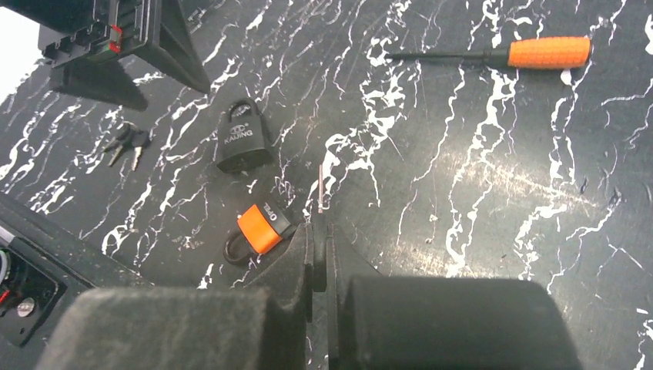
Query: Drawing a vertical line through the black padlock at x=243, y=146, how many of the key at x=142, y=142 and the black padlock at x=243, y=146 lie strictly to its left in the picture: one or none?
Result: One.
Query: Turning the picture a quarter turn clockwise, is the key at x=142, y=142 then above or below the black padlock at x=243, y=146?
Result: Above.
